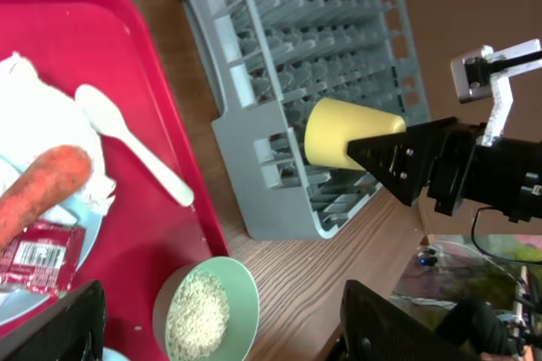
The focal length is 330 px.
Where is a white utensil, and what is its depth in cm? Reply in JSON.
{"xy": [95, 103], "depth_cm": 29.0}
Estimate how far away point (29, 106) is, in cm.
23.9
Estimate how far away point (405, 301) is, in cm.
216.9
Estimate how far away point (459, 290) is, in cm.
203.0
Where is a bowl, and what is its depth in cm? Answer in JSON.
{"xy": [224, 267], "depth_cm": 34.8}
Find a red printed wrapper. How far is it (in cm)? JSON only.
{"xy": [32, 266], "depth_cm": 23.8}
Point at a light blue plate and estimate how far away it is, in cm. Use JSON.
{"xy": [23, 301], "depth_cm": 23.5}
